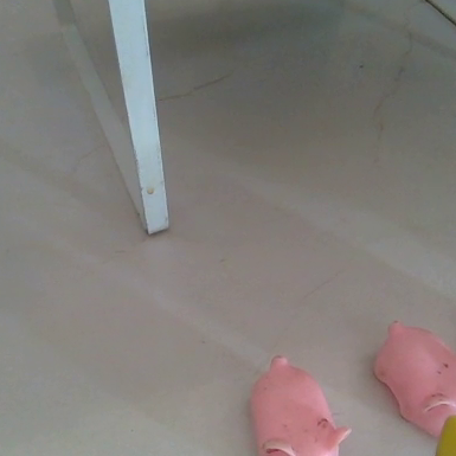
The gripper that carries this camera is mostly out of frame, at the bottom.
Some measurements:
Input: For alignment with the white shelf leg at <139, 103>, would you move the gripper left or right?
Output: In this image, the white shelf leg at <139, 103> sits on the gripper's left.
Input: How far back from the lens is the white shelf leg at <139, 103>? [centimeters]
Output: The scene depth at the white shelf leg at <139, 103> is 17.6 centimetres.
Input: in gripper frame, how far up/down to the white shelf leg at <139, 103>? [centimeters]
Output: The up/down move of the end effector in its own frame that lines it up with the white shelf leg at <139, 103> is 5.2 centimetres up.
